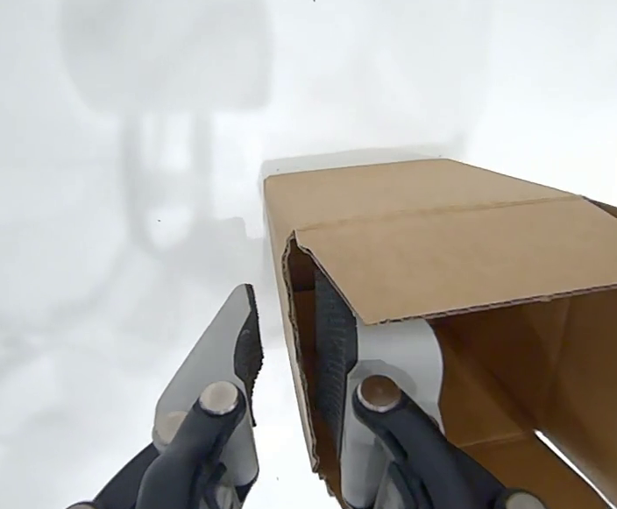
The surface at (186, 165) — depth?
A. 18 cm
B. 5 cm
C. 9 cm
A.

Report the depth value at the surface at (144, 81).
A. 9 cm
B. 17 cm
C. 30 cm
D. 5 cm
B.

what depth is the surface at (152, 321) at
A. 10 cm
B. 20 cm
B.

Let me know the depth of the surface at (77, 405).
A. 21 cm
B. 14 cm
A.

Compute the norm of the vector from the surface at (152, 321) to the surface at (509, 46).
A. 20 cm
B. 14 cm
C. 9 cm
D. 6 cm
A.

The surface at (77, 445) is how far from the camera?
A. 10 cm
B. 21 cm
B.

